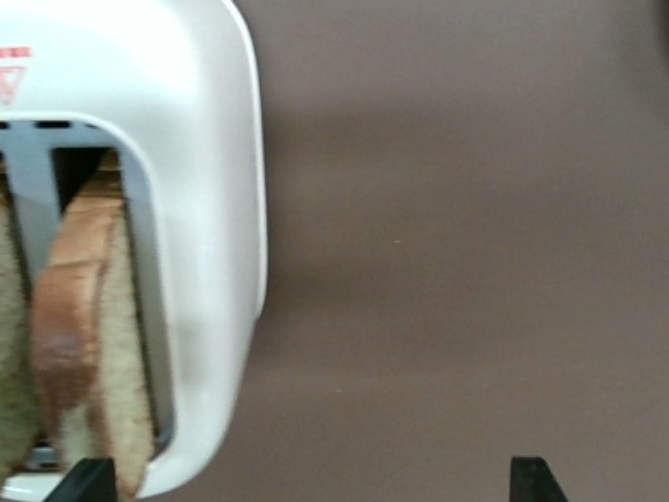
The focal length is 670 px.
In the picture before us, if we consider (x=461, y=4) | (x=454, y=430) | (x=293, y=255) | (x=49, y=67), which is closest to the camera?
(x=49, y=67)

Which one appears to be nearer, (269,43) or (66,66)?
(66,66)

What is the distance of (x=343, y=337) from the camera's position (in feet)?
1.495

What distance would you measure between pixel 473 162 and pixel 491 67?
0.058 meters

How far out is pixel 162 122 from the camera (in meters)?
0.238

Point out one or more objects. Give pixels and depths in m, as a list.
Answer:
- bread slices (0,341): 0.254 m

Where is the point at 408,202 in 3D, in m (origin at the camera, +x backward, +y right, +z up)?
(-0.420, 0.047, 0.031)

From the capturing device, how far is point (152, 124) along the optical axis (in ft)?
0.778

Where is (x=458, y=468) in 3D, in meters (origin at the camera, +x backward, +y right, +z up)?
(-0.498, 0.092, -0.161)

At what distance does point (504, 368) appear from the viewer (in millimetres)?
467

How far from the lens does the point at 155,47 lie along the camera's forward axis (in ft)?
0.759

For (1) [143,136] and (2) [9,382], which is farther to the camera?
(2) [9,382]

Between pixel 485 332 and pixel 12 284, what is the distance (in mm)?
303

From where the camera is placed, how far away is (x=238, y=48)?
1.122ft

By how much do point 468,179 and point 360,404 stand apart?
0.178 m

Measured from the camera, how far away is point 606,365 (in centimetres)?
46.7

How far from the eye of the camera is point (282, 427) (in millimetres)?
482

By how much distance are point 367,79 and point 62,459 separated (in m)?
0.264
